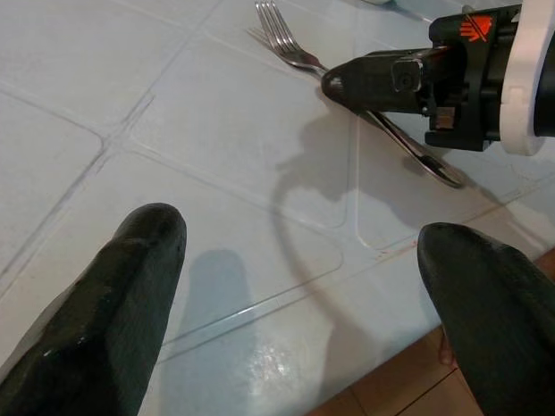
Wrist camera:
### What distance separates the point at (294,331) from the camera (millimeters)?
130 millimeters

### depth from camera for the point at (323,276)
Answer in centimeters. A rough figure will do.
15 centimeters

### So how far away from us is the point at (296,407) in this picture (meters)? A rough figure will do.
0.12 meters

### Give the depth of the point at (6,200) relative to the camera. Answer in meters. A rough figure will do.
0.13 meters

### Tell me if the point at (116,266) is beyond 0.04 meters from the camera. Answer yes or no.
Yes

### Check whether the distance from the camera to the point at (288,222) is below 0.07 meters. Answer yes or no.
No

